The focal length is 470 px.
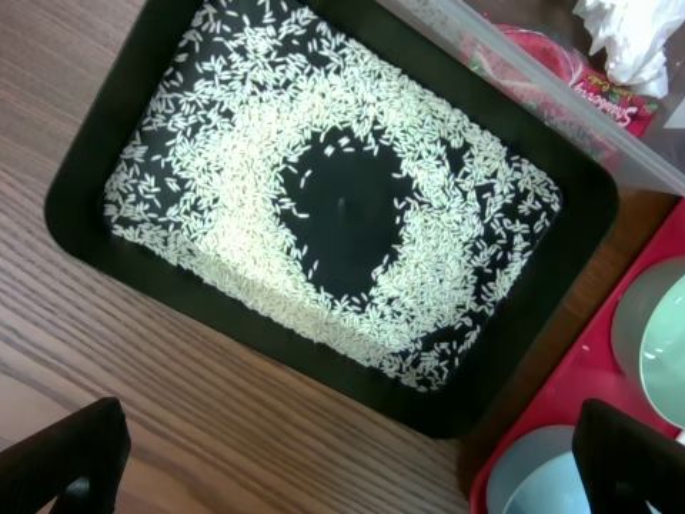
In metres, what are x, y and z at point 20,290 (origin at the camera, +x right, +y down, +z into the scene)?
(-0.190, 0.020, 0.277)

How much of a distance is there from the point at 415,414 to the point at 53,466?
255mm

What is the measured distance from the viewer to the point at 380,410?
287 mm

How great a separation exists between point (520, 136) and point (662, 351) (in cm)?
19.7

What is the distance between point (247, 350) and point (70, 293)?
4.35 inches

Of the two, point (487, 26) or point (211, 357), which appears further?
point (211, 357)

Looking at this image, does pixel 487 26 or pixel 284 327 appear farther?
pixel 284 327

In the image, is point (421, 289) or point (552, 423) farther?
point (552, 423)

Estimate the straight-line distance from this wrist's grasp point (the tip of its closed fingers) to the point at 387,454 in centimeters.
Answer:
25.4

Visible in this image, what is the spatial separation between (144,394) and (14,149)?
0.162 m

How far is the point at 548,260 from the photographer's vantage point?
293 millimetres

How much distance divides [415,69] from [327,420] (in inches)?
9.07

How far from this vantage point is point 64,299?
0.919 ft

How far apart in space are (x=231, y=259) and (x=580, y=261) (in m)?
0.209

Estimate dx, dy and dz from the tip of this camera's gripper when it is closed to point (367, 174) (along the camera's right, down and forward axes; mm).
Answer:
(13, -83, 184)

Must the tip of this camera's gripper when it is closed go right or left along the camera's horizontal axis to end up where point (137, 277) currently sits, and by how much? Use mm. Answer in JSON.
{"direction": "left", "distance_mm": 117}

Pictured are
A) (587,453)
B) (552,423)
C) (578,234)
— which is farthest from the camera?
(552,423)

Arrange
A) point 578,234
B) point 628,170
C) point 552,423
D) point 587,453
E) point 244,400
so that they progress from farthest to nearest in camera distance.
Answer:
point 552,423, point 244,400, point 578,234, point 628,170, point 587,453

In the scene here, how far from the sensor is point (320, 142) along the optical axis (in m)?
0.272

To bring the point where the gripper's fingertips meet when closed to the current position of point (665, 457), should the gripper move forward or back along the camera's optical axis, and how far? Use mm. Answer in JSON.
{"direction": "back", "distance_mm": 28}

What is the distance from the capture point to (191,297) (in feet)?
0.901

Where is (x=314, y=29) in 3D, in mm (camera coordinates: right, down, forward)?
(-16, -128, 260)

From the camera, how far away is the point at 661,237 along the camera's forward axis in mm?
309

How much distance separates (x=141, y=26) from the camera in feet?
0.711

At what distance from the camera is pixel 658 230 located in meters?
0.308

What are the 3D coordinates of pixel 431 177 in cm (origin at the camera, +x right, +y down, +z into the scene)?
(5.5, -4.9, 28.4)

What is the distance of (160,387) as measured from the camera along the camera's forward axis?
0.975 ft
